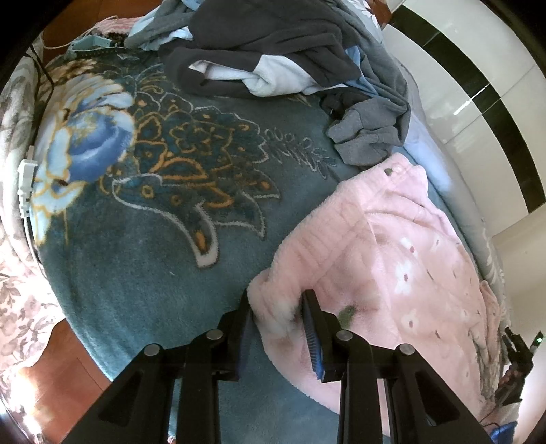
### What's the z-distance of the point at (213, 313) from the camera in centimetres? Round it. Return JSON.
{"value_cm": 11}

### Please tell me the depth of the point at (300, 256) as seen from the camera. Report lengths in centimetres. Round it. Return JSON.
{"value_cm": 12}

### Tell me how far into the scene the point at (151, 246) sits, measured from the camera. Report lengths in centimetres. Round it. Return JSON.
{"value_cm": 10}

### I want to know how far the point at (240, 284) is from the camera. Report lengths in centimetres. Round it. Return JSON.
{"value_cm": 12}

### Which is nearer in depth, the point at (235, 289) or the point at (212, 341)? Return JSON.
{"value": "point at (212, 341)"}

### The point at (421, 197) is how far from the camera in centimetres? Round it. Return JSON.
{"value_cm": 23}

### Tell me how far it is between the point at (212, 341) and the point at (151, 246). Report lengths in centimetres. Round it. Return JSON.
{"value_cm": 6}

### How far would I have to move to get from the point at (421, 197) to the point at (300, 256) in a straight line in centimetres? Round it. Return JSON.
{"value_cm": 23}

